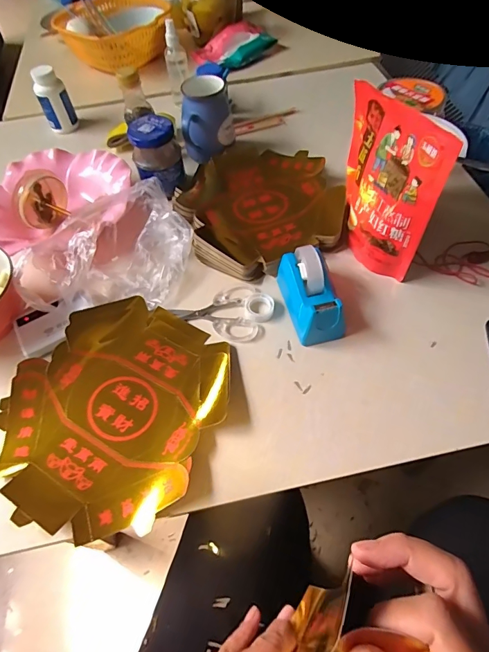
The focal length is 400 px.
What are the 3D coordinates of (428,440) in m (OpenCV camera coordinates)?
(0.186, 0.116, 0.401)

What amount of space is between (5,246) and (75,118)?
39.2 centimetres

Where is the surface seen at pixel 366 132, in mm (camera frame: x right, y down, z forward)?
(138, -219, 449)

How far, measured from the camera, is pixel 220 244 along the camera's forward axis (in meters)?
0.530

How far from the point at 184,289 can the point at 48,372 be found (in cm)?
19.2

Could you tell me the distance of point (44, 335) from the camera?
477mm

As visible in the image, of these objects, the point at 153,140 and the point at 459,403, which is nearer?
the point at 459,403

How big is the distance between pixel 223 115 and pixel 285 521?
59.9cm

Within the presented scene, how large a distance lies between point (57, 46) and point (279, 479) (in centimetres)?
112.7

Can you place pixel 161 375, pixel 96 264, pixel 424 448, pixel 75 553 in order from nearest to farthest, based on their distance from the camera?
pixel 424 448 → pixel 161 375 → pixel 96 264 → pixel 75 553

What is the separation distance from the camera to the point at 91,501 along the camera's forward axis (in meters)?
0.379

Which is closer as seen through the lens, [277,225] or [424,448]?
[424,448]

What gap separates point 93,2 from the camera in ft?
2.991

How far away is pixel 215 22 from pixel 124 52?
22.0 cm

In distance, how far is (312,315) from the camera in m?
0.432

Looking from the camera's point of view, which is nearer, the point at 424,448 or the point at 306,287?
the point at 424,448

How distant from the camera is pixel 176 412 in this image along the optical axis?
1.400 ft

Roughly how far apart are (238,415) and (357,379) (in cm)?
13.9

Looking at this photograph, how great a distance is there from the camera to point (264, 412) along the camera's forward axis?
1.390 feet

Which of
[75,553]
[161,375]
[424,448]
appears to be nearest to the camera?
[424,448]

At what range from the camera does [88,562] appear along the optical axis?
32.32 inches

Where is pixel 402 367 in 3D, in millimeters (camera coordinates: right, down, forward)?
(178, 47, 446)

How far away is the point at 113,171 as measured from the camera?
61.2 centimetres
